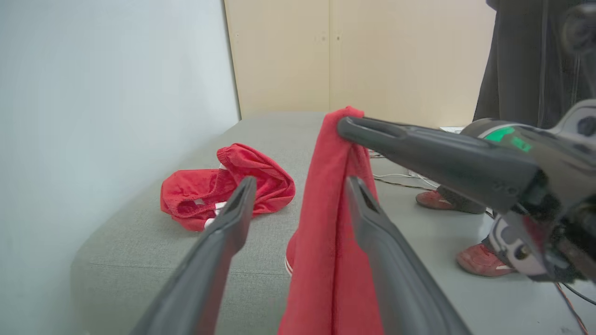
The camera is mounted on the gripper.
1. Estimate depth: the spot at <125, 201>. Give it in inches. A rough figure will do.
24 inches
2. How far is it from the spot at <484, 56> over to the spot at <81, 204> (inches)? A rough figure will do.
72 inches
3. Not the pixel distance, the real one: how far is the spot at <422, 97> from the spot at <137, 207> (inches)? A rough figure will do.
58 inches
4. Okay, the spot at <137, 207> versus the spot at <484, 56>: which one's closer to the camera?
The spot at <137, 207>
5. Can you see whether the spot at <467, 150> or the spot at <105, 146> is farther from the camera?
The spot at <105, 146>
